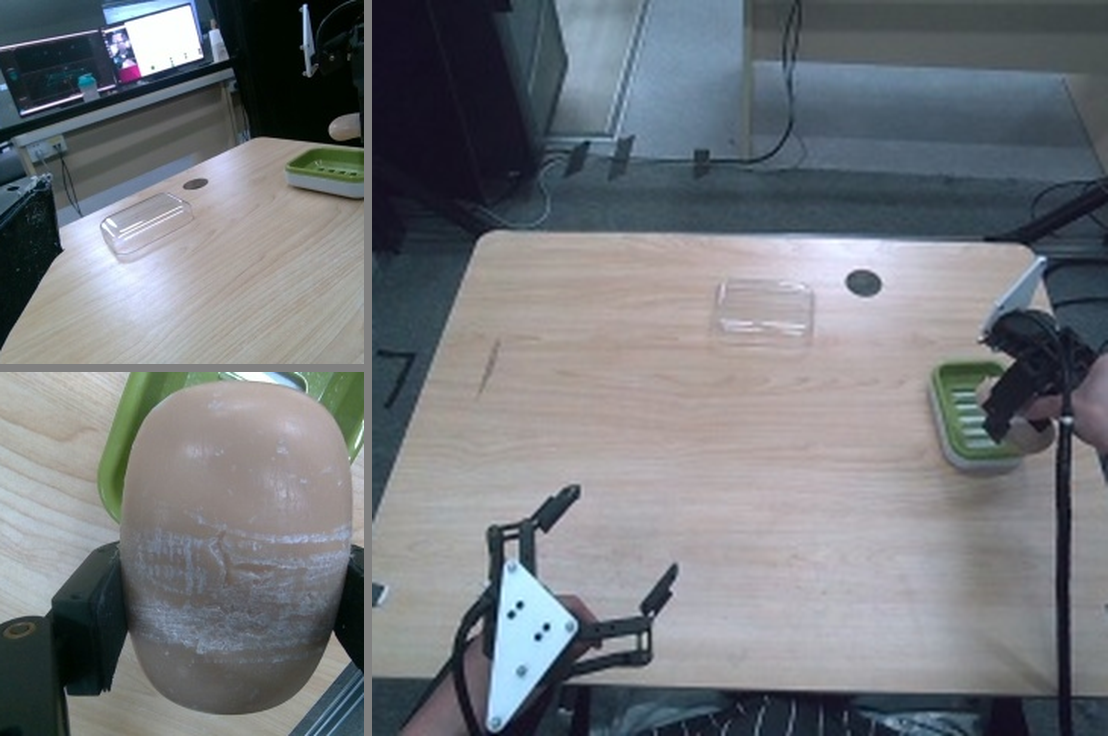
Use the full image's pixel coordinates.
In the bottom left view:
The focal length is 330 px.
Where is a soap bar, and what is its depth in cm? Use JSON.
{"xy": [236, 524], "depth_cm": 6.8}
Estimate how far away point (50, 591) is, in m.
0.187
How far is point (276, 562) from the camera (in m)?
0.071
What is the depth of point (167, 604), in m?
0.077
